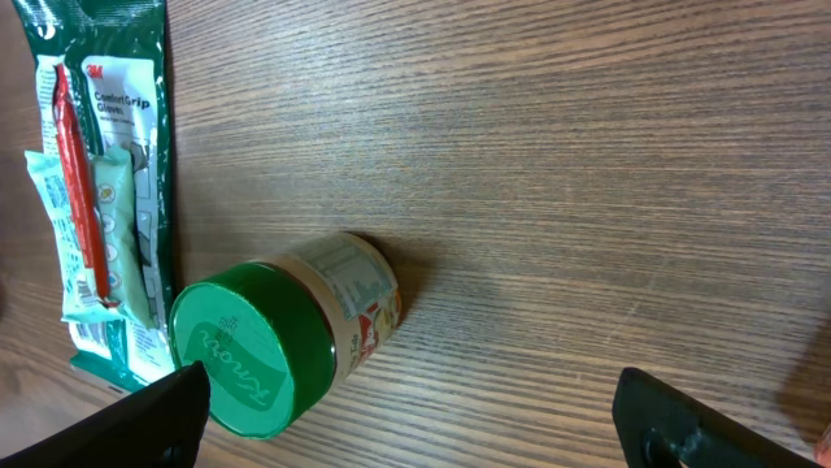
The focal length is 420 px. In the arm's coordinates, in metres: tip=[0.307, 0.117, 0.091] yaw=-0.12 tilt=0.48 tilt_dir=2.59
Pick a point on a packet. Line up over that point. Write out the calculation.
Packet: pixel (96, 37)
Going straight down, the gripper lands at: (512, 263)
Gap right in the picture ≈ -0.270 m
Gap up in the picture ≈ 0.115 m
Picture right, in the arm's axes = (cos(yaw), sin(yaw)) = (cos(-0.12), sin(-0.12)) = (0.993, -0.120)
Picture up, in the arm's axes = (-sin(yaw), cos(yaw)) = (0.120, 0.993)
Move = gap right · picture right + gap up · picture up = -0.270 · (0.993, -0.120) + 0.115 · (0.120, 0.993) = (-0.254, 0.147) m
Goal = tip + move = (0.307, 0.117) + (-0.254, 0.147) = (0.053, 0.264) m
Distance to move = √((-0.254)² + 0.147²) = 0.293 m
Lined up already (within 0.02 m)? 0.293 ≥ 0.02, so no
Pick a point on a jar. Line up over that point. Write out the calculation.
Jar: pixel (283, 320)
Going straight down, the gripper lands at: (512, 263)
Gap right in the picture ≈ -0.062 m
Gap up in the picture ≈ -0.009 m
Picture right, in the arm's axes = (cos(yaw), sin(yaw)) = (cos(-0.12), sin(-0.12)) = (0.993, -0.120)
Picture up, in the arm's axes = (-sin(yaw), cos(yaw)) = (0.120, 0.993)
Move = gap right · picture right + gap up · picture up = -0.062 · (0.993, -0.120) + (-0.009) · (0.120, 0.993) = (-0.063, -0.001) m
Goal = tip + move = (0.307, 0.117) + (-0.063, -0.001) = (0.244, 0.116) m
Distance to move = √((-0.063)² + (-0.001)²) = 0.063 m
Lined up already (within 0.02 m)? 0.063 ≥ 0.02, so no
